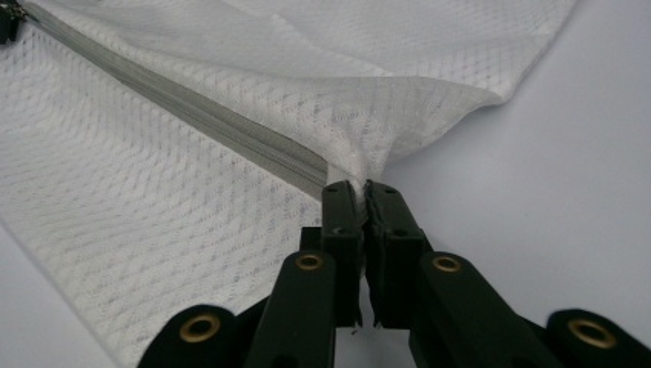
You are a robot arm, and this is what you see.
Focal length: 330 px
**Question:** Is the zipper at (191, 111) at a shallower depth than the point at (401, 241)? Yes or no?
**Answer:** no

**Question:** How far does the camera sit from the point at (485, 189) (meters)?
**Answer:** 0.142

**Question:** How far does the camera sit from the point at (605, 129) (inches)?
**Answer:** 6.2

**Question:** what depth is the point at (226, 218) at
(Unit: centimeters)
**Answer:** 13.3

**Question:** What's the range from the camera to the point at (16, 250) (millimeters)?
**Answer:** 126

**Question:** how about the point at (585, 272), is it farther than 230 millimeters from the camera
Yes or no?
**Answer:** no

